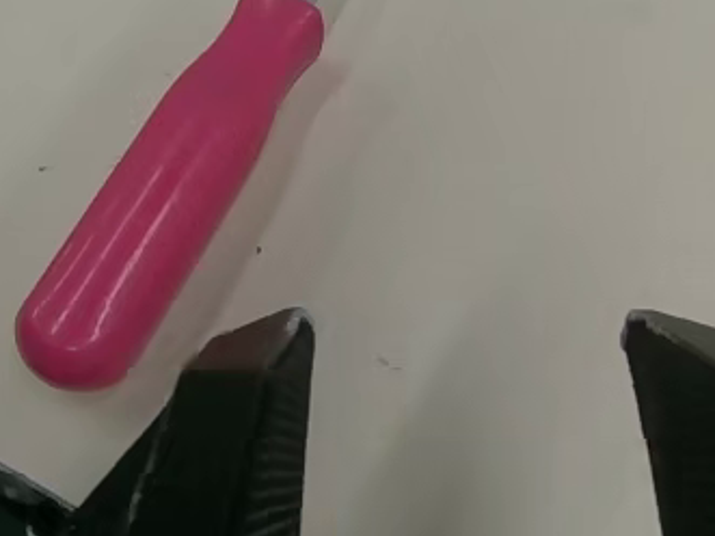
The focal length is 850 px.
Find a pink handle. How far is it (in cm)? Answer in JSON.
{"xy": [91, 314], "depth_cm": 13.6}
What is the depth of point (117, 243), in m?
0.140
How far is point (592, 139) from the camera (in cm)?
17.2
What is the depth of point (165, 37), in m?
0.171
